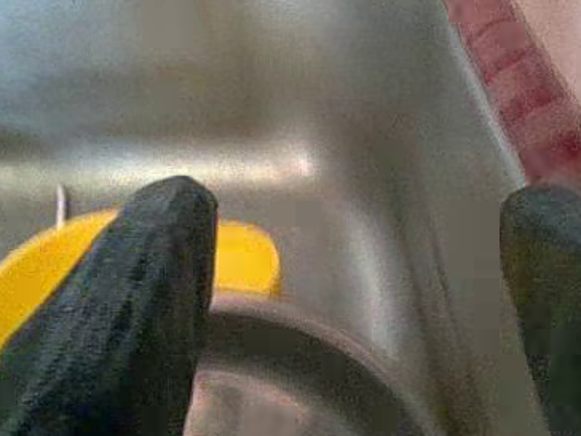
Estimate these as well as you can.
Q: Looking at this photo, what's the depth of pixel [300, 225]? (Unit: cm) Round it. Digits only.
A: 33
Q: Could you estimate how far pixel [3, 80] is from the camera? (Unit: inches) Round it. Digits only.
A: 12
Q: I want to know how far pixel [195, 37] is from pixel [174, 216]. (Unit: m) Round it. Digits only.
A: 0.23
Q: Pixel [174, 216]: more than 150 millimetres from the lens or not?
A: no
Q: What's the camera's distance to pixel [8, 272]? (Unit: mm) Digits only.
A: 264
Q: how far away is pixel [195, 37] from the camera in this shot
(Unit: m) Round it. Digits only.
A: 0.29
